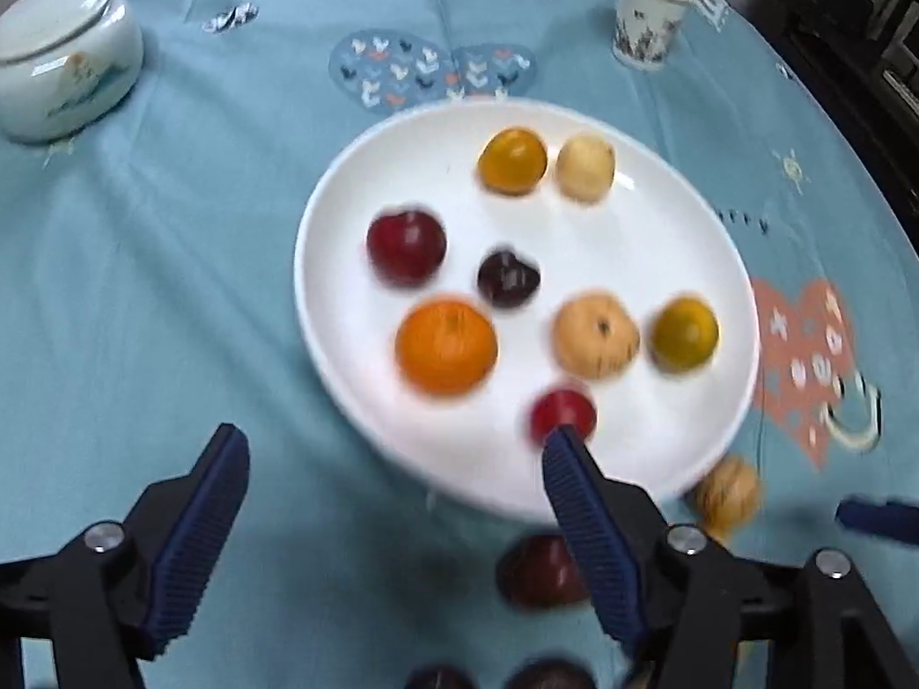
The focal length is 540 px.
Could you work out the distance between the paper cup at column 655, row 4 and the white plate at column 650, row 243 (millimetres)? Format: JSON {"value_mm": 232}
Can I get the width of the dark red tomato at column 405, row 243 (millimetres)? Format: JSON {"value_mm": 38}
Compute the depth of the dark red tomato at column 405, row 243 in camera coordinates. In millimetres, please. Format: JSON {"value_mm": 256}
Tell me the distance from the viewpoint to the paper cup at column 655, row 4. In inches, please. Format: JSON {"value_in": 14.7}
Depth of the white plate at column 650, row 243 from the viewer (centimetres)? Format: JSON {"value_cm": 30.9}
